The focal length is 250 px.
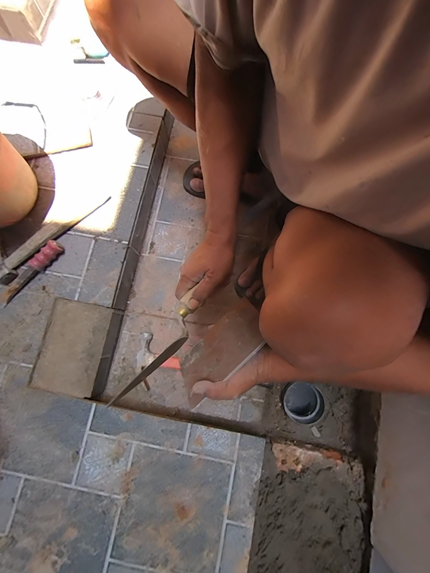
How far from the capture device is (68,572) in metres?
0.46

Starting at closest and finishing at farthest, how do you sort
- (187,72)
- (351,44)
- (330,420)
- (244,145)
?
(351,44) → (244,145) → (187,72) → (330,420)

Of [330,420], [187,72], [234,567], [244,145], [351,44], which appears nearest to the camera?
[351,44]

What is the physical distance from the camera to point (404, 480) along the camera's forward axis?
39.5 centimetres

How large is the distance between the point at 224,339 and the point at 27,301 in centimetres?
44.4

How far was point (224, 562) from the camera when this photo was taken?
45.5 cm

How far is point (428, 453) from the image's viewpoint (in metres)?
0.37

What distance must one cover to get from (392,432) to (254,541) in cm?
33.8

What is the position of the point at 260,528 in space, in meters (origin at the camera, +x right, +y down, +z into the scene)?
(0.088, 0.473, 0.480)

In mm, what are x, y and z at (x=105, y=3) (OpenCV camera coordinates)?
(-152, -393, 341)

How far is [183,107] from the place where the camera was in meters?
0.43

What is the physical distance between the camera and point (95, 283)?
1.804ft

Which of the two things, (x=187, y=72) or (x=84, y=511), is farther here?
(x=84, y=511)

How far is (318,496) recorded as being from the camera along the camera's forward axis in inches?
19.22

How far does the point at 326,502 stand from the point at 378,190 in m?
0.59

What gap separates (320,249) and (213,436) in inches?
17.09

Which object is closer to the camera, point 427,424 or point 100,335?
point 427,424

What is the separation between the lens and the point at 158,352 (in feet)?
1.96

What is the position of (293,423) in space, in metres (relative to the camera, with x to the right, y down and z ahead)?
(0.190, 0.330, 0.591)

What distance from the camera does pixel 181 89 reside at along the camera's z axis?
39.3 cm

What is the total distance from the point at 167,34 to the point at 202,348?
0.51m

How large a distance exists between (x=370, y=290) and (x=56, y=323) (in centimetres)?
58.9

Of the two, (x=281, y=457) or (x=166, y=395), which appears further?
(x=166, y=395)
